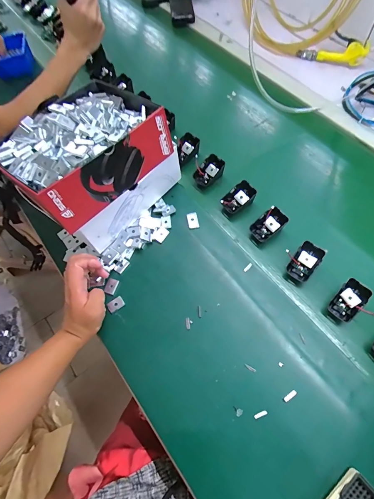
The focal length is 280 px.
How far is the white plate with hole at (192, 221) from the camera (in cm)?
57.2
